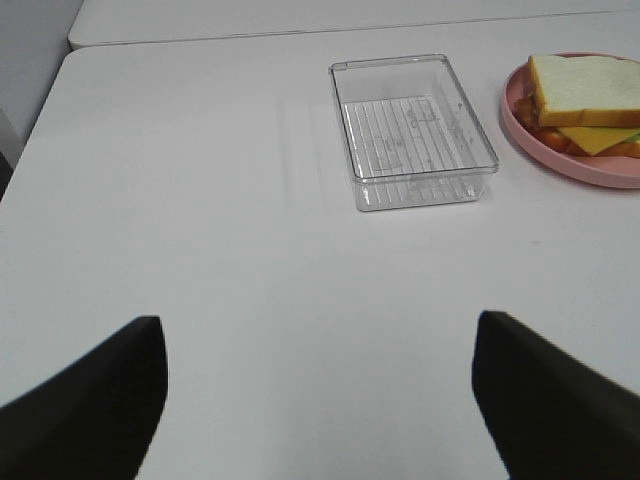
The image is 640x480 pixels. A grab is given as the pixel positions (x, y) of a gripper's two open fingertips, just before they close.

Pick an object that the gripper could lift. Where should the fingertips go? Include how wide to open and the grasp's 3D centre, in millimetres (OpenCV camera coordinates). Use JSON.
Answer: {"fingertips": [[430, 109], [473, 104]], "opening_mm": 49, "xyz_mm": [147, -122, 544]}

